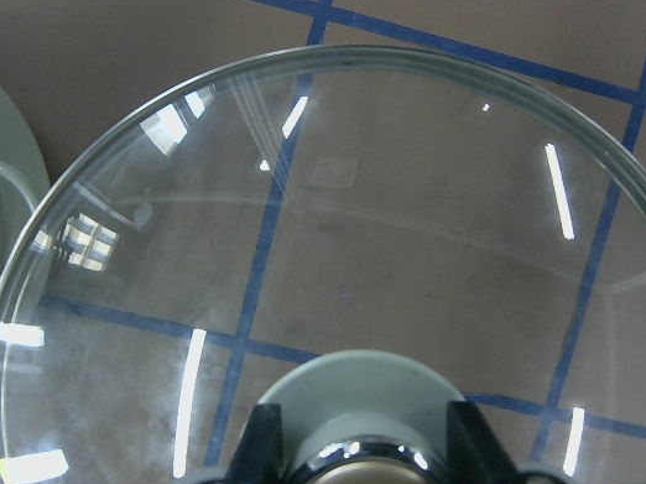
the spot at 531,9 depth (from camera) ... 38.9 centimeters
the spot at 87,244 / the spot at 360,323 distance ... 21.8 centimeters
farther from lens, the spot at 31,71 or the spot at 245,62 ... The spot at 31,71
the spot at 87,244 observed depth ... 20.1 centimeters
range the spot at 531,9 to the spot at 245,62 ... 27.9 centimeters
